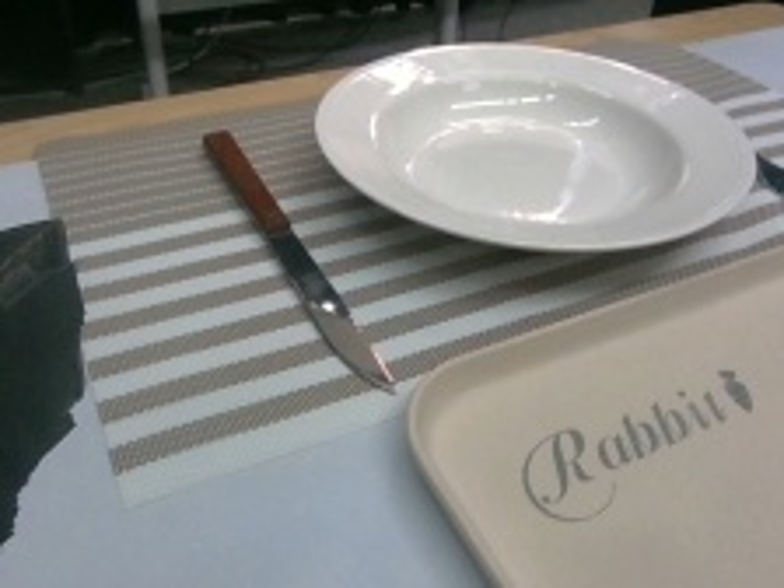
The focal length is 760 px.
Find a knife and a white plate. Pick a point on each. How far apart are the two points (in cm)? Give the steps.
Knife: at (323, 302), depth: about 31.2 cm
White plate: at (537, 148), depth: about 41.8 cm
Offset across the image: about 13.2 cm
Depth offset = 41.8 - 31.2 = 10.6 cm
Straight-line distance = sqrt(offset across the image^2 + depth offset^2) = sqrt(13.2^2 + 10.6^2) = 16.9 cm
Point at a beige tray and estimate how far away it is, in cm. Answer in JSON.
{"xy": [733, 537], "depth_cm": 22.8}
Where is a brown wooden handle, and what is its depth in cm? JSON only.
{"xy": [225, 152], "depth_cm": 40.0}
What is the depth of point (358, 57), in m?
2.113
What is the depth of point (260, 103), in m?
0.518
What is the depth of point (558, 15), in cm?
245.6
